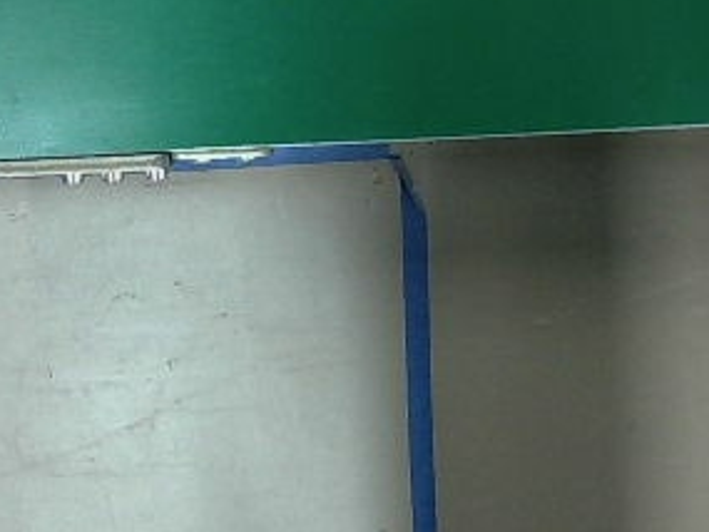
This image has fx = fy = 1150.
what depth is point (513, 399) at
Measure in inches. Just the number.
18.8
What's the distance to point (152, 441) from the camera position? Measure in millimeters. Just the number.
477
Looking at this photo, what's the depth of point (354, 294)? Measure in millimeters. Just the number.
466
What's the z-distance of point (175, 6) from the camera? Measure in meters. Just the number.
0.376
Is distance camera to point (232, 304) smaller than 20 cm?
nope
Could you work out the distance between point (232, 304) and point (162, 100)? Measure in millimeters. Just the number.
111
